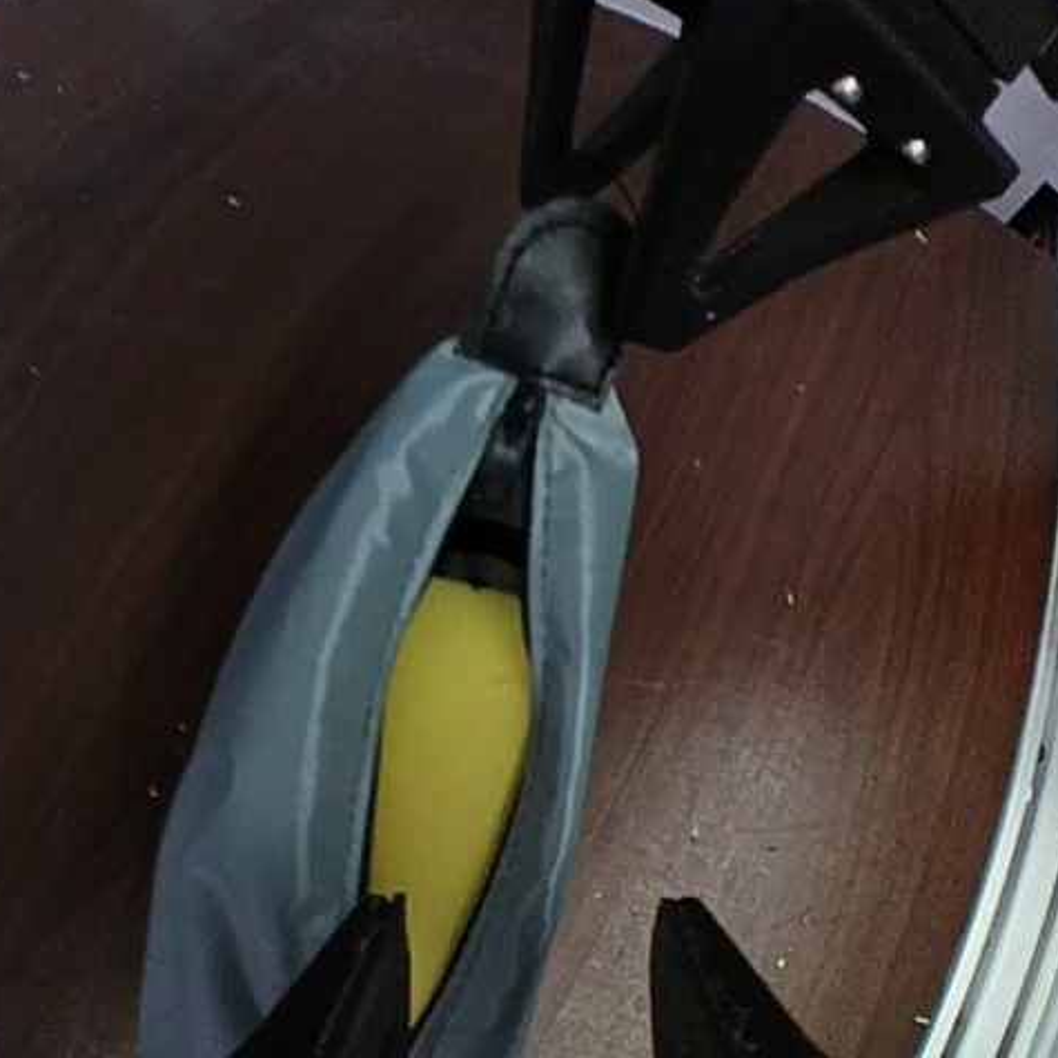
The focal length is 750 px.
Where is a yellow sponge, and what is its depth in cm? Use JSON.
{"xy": [462, 684], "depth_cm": 13.4}
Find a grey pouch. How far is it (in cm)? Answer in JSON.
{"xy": [268, 825], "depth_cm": 11.9}
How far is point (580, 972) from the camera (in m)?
0.201
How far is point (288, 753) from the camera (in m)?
0.122
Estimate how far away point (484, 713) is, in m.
0.133
